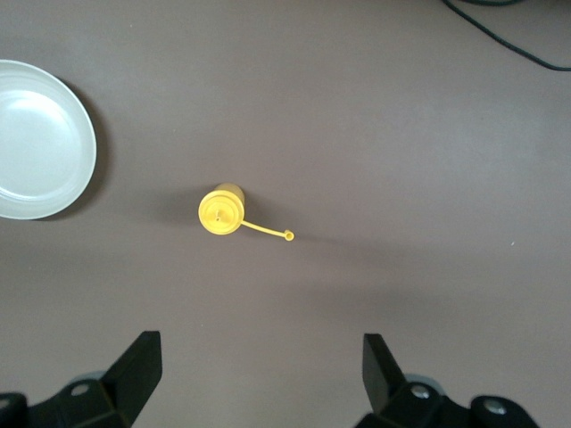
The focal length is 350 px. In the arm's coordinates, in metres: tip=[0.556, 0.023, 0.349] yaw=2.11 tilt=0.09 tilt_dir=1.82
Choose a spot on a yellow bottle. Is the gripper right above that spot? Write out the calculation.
Yellow bottle: at (220, 209)
Spot straight below the gripper: (257, 222)
Gap right in the picture ≈ -0.038 m
Gap up in the picture ≈ 0.039 m
Picture right, in the arm's axes = (cos(yaw), sin(yaw)) = (cos(2.11), sin(2.11)) = (-0.513, 0.858)
Picture up, in the arm's axes = (-sin(yaw), cos(yaw)) = (-0.858, -0.513)
Move = gap right * picture right + gap up * picture up = -0.038 * (-0.513, 0.858) + 0.039 * (-0.858, -0.513) = (-0.014, -0.053) m
Goal = tip + move = (0.556, 0.023) + (-0.014, -0.053) = (0.542, -0.030) m
Distance to move = sqrt((-0.014)^2 + (-0.053)^2) = 0.055 m
Lined up (within 0.02 m)? 0.055 >= 0.02, so no
